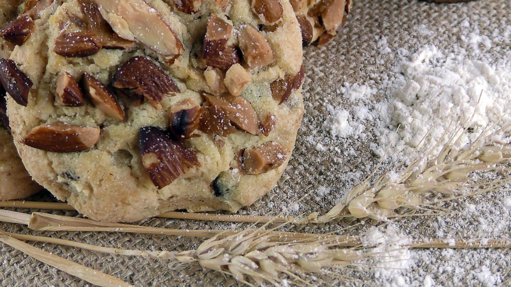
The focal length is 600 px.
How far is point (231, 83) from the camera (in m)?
0.157
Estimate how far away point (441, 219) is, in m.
0.176
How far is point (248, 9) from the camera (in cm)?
16.3
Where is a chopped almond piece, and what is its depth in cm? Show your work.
Location: (62, 137)
Endpoints: (24, 138), (98, 137)
Span in pixels = √((98 − 24)² + (138 − 137)²) = 74 px
Physical span ≈ 1.8 cm
Depth = focal length × physical span ÷ span in pixels = 600 × 1.8 ÷ 74 = 14.6 cm
